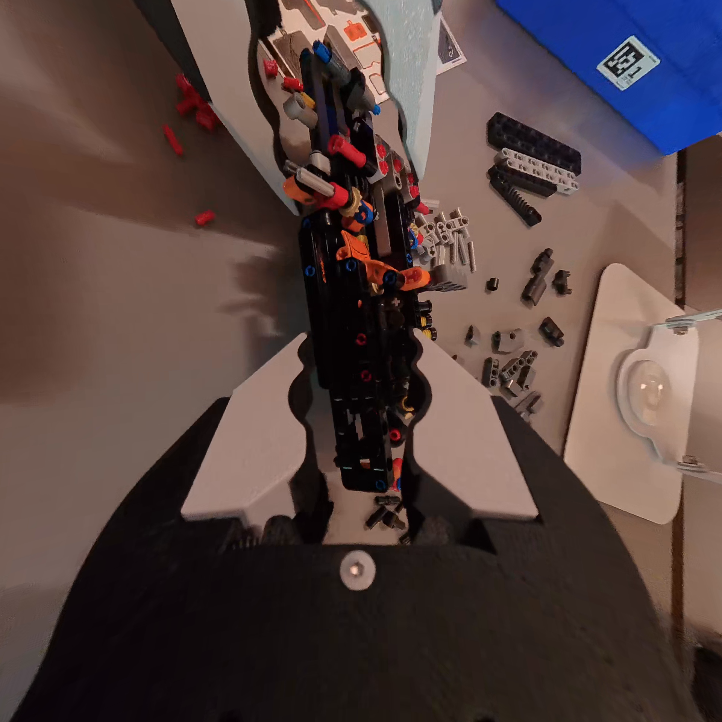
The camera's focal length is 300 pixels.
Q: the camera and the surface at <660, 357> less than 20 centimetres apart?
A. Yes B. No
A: B
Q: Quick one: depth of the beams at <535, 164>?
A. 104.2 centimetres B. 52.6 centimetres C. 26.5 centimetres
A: C
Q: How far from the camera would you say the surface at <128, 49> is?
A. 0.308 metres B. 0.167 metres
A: B
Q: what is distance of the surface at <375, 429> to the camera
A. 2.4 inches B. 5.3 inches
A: B
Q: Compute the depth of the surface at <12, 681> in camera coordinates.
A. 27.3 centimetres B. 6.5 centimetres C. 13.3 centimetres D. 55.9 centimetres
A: C
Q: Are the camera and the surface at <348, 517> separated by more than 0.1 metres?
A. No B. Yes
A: B
